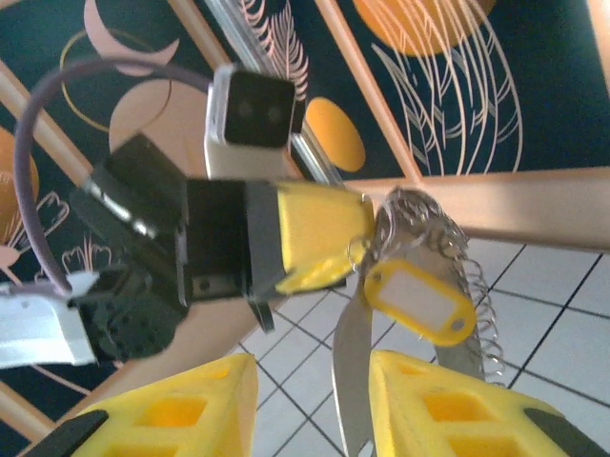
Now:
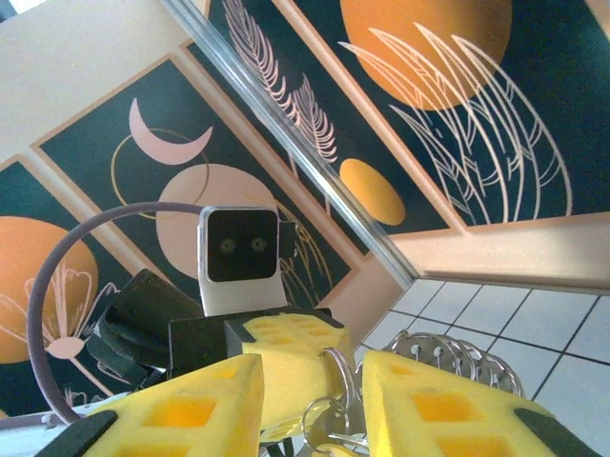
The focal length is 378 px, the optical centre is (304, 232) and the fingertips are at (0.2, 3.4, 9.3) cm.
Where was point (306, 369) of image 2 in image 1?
[342, 213]
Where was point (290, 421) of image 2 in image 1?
[323, 260]
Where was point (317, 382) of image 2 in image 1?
[353, 224]
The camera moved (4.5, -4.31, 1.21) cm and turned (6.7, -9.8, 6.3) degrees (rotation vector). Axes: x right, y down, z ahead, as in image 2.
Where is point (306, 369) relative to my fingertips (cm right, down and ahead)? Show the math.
Same point in image 1: (342, 213)
Lens distortion: small
Without the rotation = (342, 213) rotated by (-6.7, 9.8, -6.3) degrees = (409, 250)
Parallax in y = 250 - 369 = -119 px
Pixels from centre = 250 - 232 = 18 px
Depth = (focal length * move down - pixels from centre * move ahead) / parallax = (378 * (-4.31) - 18 * 1.21) / (-119) = (-1629.18 - 21.78) / (-119) = -1650.96 / (-119) = 13.9 cm
Right of the camera = (x - centre x) * depth / focal length = (306 - 304) * 13.9 / 378 = 0.1 cm
Down from the camera = (y - centre y) * depth / focal length = (369 - 232) * 13.9 / 378 = 5.0 cm
Offset = (right, down, depth) - fingertips = (0.1, 5.0, 13.9) - (0.2, 3.4, 9.3) = (-0.1, 1.6, 4.6) cm
Would closing now pinch that exact spot? no
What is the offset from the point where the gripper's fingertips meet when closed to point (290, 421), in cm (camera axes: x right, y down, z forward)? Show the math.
Same point in image 1: (323, 260)
Lens distortion: small
Without the rotation = (323, 260) rotated by (-6.7, 9.8, -6.3) degrees = (395, 300)
Parallax in y = 300 - 421 = -121 px
Pixels from centre = 300 - 232 = 68 px
Depth = (focal length * move down - pixels from centre * move ahead) / parallax = (378 * (-4.31) - 68 * 1.21) / (-121) = (-1629.18 - 82.28) / (-121) = -1711.46 / (-121) = 14.1 cm
Right of the camera = (x - centre x) * depth / focal length = (290 - 304) * 14.1 / 378 = -0.5 cm
Down from the camera = (y - centre y) * depth / focal length = (421 - 232) * 14.1 / 378 = 7.0 cm
Offset = (right, down, depth) - fingertips = (-0.5, 7.0, 14.1) - (0.2, 3.4, 9.3) = (-0.7, 3.6, 4.8) cm
Would closing now pinch that exact spot? no
